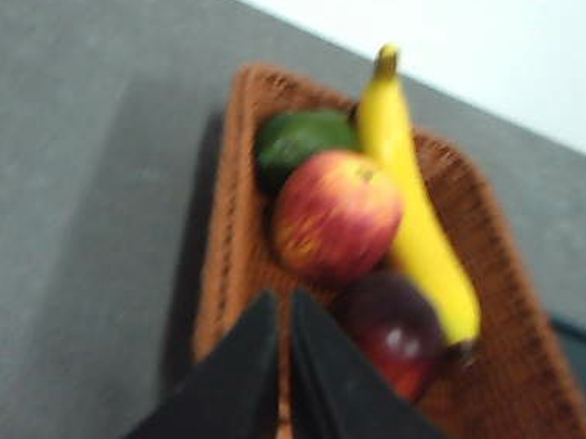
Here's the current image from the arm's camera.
Q1. For a person standing where the camera is and facing the same way, which hand, right or left, is nearer to the yellow banana?
1: left
2: right
A1. 2: right

Q2. To slip past the basket at (x=513, y=408) without contact, should the gripper travel along the left or right part of the frame?
1: right
2: left
A2. 2: left

Q3. In the camera image, which way does the gripper travel when it goes straight from the yellow banana over to the green fruit at (x=292, y=136): right or left?
1: right
2: left
A3. 2: left

Q4. Hooking the basket at (x=513, y=408) and towing it rightward across the picture would take it which way, away from the centre or toward the centre?
1: toward the centre
2: away from the centre
A4. 2: away from the centre

